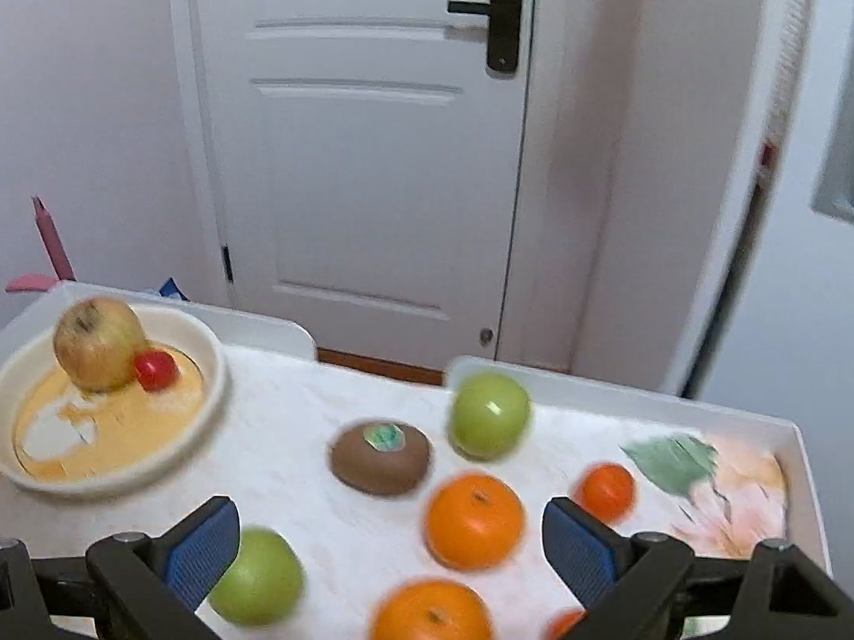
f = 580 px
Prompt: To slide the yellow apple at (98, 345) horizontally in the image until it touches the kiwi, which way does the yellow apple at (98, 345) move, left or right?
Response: Right.

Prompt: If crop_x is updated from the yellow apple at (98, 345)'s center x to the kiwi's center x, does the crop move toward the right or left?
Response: Right.

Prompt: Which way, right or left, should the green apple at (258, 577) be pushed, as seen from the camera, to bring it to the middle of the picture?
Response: Right.

